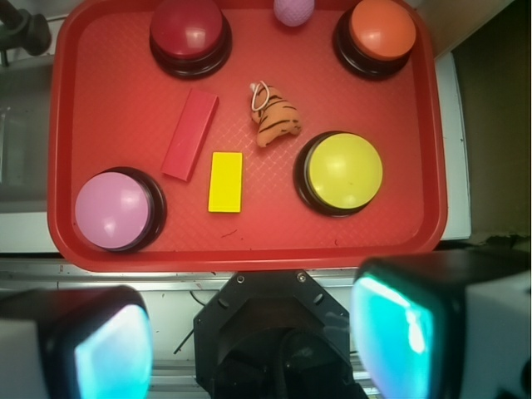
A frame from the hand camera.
In the photo, is the yellow button further right or further left than the yellow wedge block at <225, 182>? right
Is the yellow wedge block at <225, 182> narrow enough for the robot's fingers, which open to 0.072 m? (Y/N) Y
